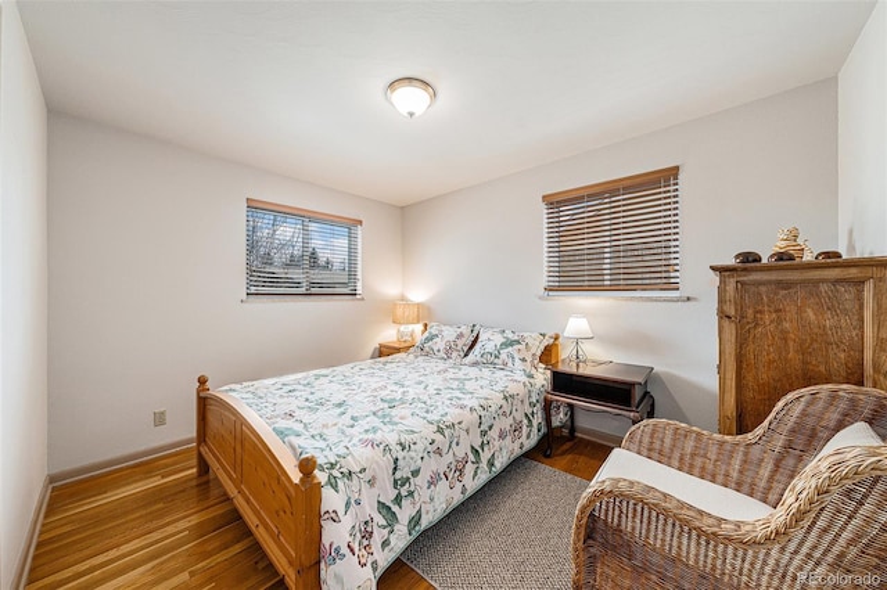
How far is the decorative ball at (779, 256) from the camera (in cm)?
155.5
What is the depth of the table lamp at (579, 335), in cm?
273.4
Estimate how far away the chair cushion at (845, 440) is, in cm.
102.4
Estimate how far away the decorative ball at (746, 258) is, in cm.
162.2
